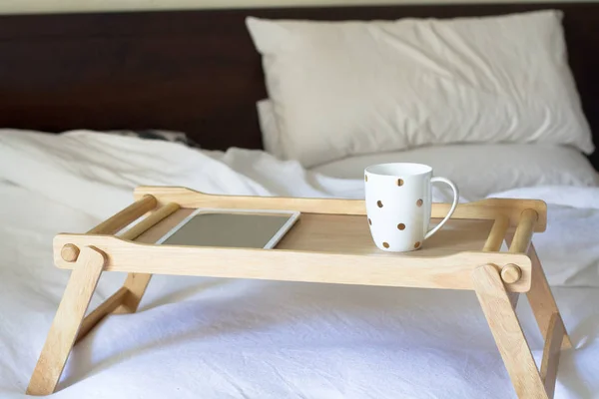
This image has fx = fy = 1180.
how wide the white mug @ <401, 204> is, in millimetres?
~105 mm.

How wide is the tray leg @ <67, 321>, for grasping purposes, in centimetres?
~3.2 cm.

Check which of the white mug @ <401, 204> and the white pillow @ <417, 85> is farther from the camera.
The white pillow.

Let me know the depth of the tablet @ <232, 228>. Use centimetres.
~148.1 cm.

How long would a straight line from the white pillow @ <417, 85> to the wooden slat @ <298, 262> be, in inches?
~39.3 in.

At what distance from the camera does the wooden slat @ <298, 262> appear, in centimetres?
~132.5 cm.

